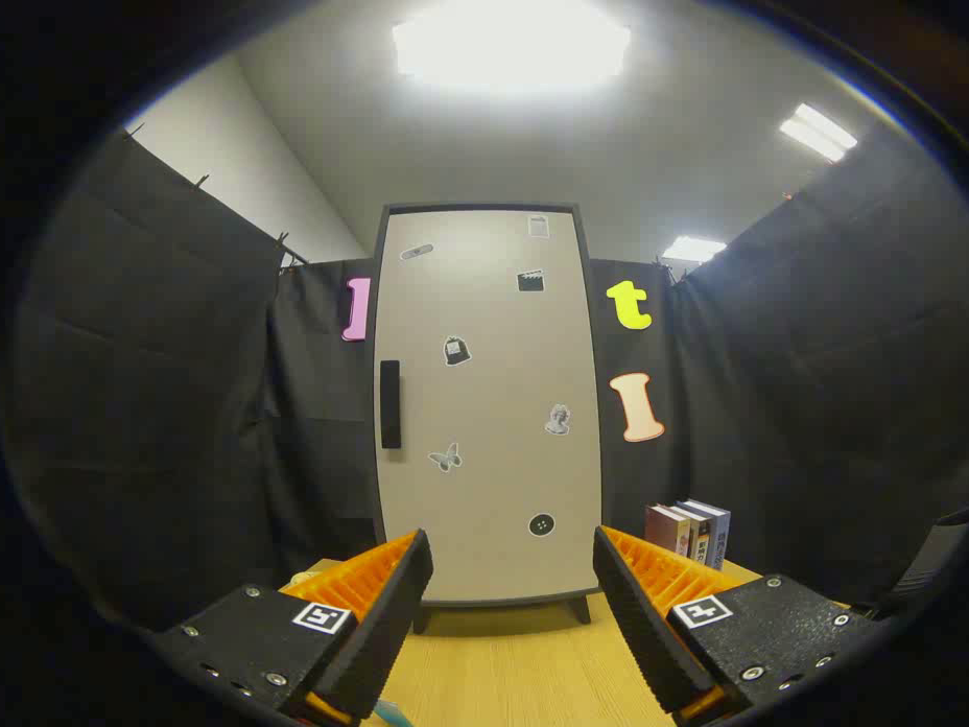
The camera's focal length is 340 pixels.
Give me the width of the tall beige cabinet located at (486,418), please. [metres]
around 0.328 metres

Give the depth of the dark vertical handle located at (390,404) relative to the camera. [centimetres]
around 46.8 centimetres

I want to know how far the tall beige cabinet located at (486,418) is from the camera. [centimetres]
around 49.5 centimetres

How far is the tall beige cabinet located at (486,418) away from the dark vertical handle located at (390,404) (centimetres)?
around 14.1 centimetres

